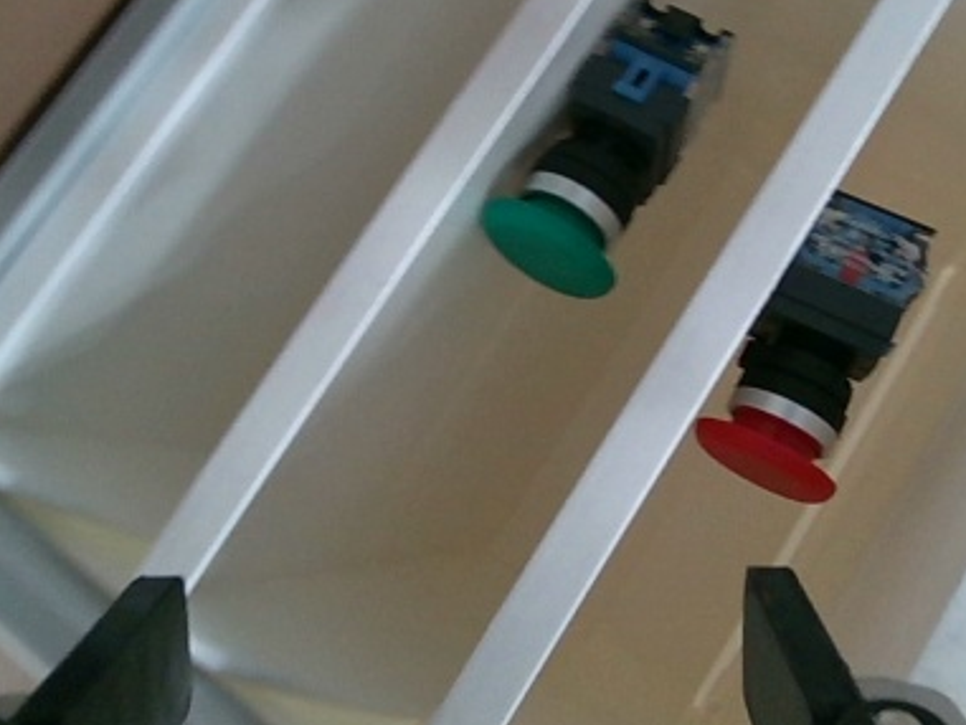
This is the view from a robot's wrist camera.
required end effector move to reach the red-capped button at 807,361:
right 8.1 cm / up 2.0 cm / forward 9.1 cm
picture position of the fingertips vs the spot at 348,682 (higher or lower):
higher
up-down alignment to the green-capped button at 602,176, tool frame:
up 6.7 cm
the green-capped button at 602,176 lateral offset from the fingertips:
right 2.8 cm
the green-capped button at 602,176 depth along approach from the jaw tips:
9.0 cm
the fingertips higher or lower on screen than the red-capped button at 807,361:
lower
